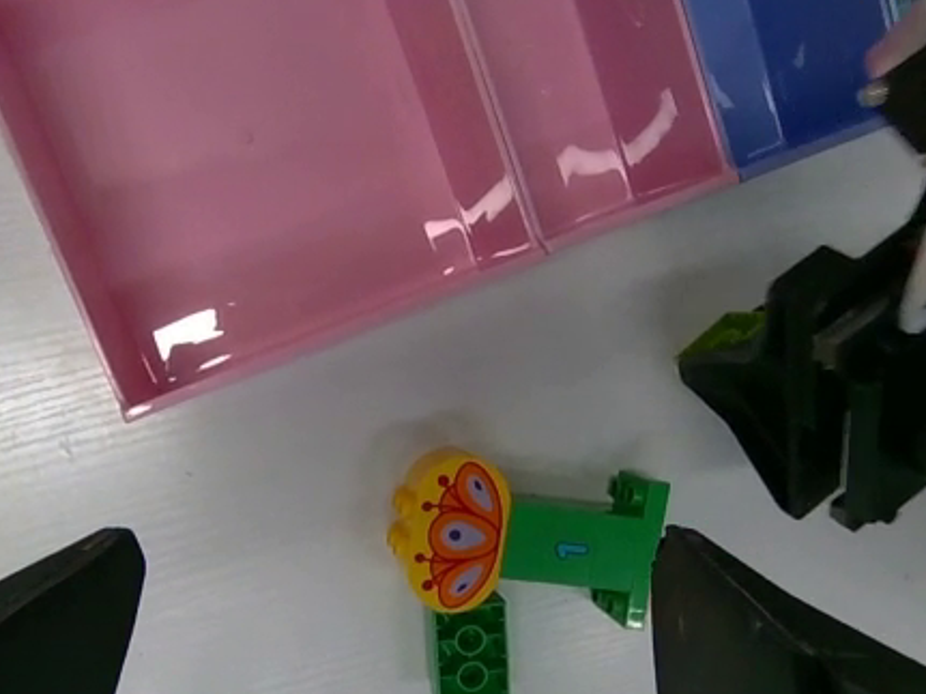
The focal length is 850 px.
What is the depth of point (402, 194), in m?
0.342
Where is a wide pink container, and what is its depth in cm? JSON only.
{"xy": [282, 138], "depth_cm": 33.2}
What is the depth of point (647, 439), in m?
0.376
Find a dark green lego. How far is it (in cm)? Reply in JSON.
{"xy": [469, 643], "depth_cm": 35.7}
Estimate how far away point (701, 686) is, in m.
0.115
